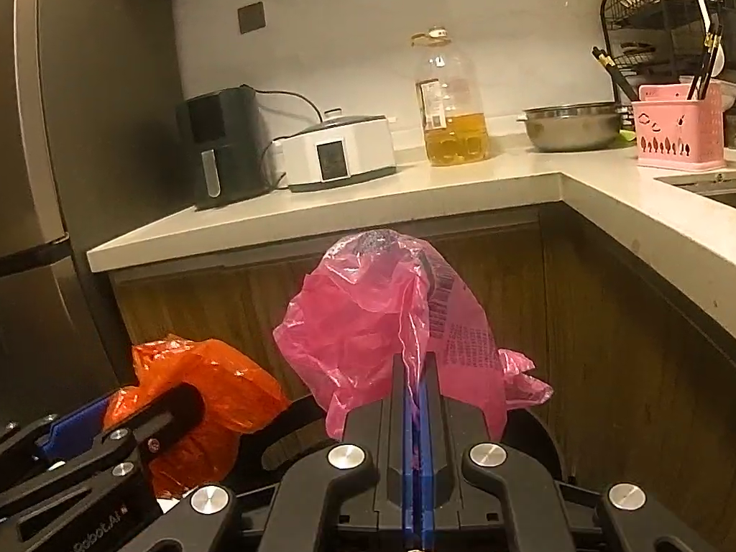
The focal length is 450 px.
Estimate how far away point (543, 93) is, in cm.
117.5
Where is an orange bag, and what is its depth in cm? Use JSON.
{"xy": [215, 402], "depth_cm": 15.5}
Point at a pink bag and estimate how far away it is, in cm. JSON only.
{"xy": [387, 323], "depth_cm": 13.2}
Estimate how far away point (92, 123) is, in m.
0.814
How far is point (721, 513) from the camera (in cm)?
25.8
